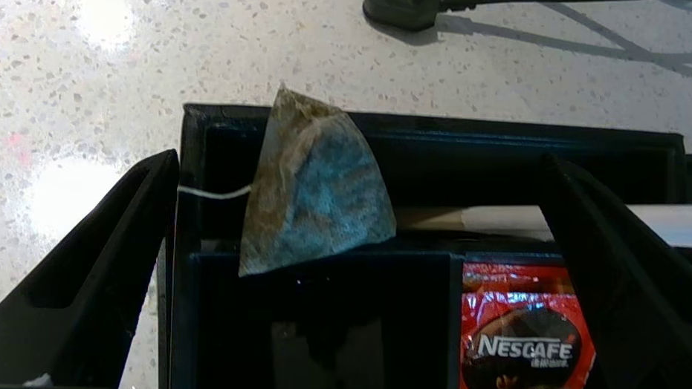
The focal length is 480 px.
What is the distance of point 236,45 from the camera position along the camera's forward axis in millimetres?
245

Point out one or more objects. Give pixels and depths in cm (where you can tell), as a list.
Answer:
- tea bag [316,194]: 11.1 cm
- red Nescafe packet [524,354]
- black compartmented organiser box [439,139]: 14.6 cm

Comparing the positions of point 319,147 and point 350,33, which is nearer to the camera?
point 319,147

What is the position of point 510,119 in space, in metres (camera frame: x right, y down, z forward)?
(0.091, -0.043, 0.270)

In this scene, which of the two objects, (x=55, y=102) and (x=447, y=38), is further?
(x=447, y=38)

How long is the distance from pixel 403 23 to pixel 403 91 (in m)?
0.038

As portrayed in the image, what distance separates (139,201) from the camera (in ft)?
0.312

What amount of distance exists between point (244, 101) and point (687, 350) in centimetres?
20.7

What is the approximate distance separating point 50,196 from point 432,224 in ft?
0.553

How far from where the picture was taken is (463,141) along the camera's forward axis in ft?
0.485

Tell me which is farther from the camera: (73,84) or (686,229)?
(73,84)

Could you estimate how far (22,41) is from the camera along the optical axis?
21.9 cm

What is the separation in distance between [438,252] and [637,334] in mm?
61

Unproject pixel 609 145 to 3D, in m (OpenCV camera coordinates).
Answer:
(0.081, -0.015, 0.151)

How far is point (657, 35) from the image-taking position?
307mm

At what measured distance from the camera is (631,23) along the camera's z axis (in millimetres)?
306

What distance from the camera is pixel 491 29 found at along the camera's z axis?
0.282 meters

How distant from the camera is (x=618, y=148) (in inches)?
5.96
